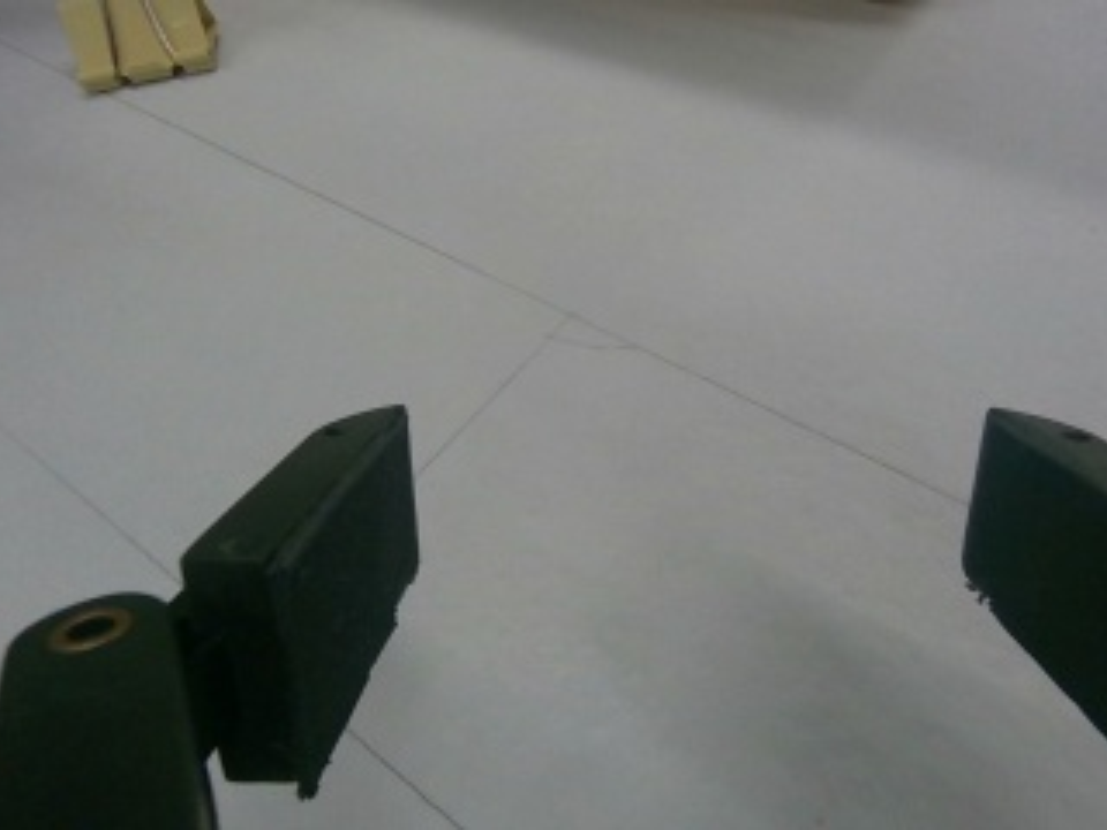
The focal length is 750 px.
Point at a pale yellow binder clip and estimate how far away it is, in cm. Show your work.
Position in the image: (140, 43)
Opposite edges: (70, 46), (216, 46)
Size in pixels = 216 - 70 = 146 px
Actual size ≈ 4.4 cm
Depth = focal length * actual size / size in pixels = 750 * 4.4 / 146 = 22.6 cm
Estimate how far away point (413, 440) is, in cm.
15.4
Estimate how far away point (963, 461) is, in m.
0.146
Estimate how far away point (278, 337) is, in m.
0.176
